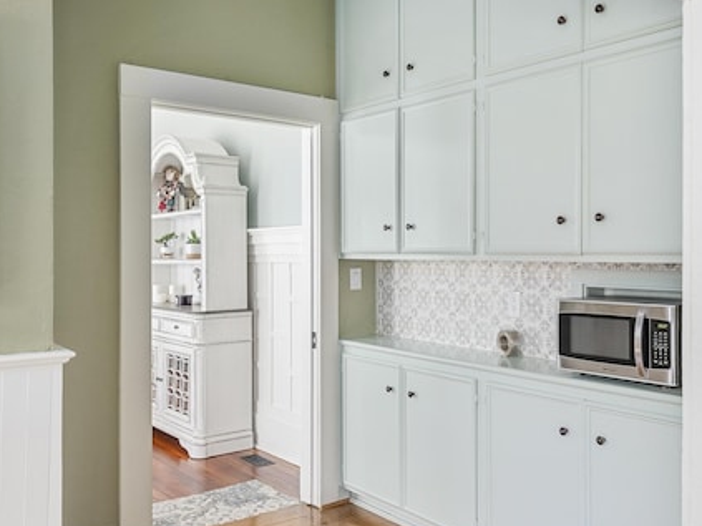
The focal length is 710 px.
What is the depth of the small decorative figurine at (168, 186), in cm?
584.4
